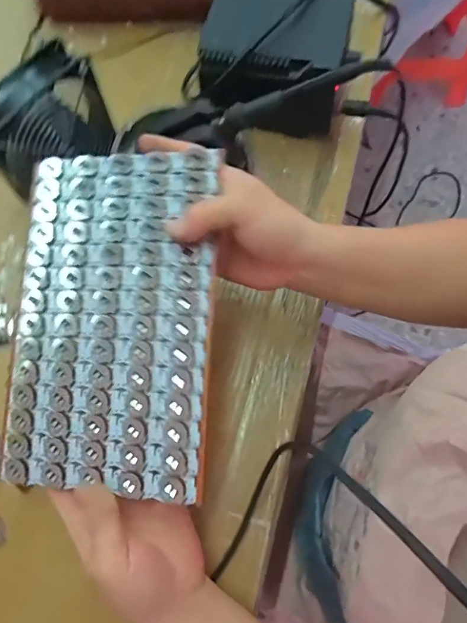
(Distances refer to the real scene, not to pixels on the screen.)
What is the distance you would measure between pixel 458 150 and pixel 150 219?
148.2 cm

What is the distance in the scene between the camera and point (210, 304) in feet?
1.00

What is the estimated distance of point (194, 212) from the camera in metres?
0.30

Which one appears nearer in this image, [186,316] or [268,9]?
[186,316]

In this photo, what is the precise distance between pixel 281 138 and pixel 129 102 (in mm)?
196

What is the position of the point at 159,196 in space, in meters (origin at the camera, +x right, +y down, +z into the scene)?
(-0.056, -0.084, 0.328)

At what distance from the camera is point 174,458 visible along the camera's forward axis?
0.28 meters

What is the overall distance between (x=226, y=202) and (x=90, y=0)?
1.280ft

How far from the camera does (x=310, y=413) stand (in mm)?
509

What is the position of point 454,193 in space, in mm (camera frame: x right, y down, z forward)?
(679, -356, 1398)

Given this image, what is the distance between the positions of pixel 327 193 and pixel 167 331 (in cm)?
27.5

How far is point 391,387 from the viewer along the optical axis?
1.673 ft

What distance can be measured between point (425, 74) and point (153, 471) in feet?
5.14

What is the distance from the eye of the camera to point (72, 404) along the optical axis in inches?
12.05

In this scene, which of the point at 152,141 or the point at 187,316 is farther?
the point at 152,141

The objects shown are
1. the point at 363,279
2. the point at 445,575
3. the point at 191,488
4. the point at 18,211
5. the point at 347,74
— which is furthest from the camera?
the point at 18,211

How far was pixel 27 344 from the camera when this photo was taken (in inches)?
12.69

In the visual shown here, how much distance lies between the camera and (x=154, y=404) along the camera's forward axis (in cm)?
29.5

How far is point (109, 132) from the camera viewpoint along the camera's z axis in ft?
1.50

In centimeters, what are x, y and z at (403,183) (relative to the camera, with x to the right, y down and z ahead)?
(54.0, -40.1, 144.4)

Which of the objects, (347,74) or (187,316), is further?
(347,74)

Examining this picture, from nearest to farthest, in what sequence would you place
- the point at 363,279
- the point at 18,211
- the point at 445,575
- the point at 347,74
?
1. the point at 445,575
2. the point at 363,279
3. the point at 347,74
4. the point at 18,211

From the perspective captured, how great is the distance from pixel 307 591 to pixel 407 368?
11.36 inches
